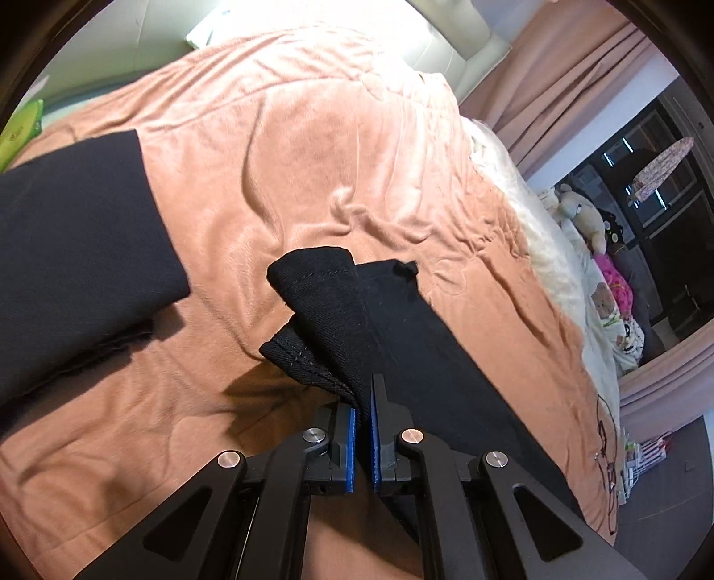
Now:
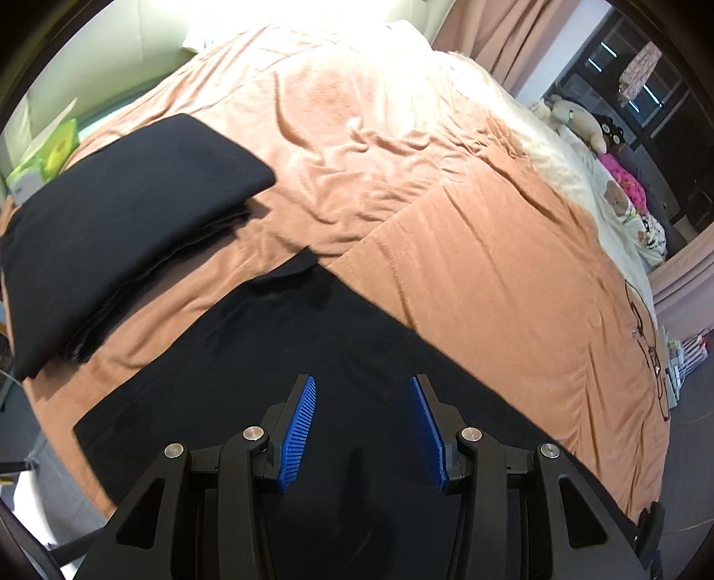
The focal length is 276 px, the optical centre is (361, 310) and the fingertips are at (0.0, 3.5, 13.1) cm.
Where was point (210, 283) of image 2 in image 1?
[96, 424]
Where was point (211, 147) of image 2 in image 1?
[125, 210]
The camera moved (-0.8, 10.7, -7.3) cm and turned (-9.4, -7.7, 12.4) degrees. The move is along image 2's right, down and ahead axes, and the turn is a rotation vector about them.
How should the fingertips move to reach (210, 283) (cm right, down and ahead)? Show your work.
Same point in image 1: (96, 424)
Lens distortion: too large to triangulate
Estimated depth: about 20.3 cm
Right of the camera: about -12.4 cm
Down from the camera: about -2.2 cm
From the fingertips = (right, down, depth) - fingertips = (-12.4, -2.2, 20.3) - (0.0, 3.5, 13.1) = (-12.4, -5.7, 7.2) cm
Between the fingers? no
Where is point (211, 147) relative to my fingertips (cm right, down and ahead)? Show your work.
Same point in image 1: (125, 210)
Lens distortion: too large to triangulate
Estimated depth: about 21.1 cm
Right of the camera: about -15.0 cm
Down from the camera: about -16.3 cm
From the fingertips = (right, down, depth) - fingertips = (-15.0, -16.3, 21.1) - (0.0, 3.5, 13.1) = (-15.0, -19.8, 8.0) cm
Between the fingers? no
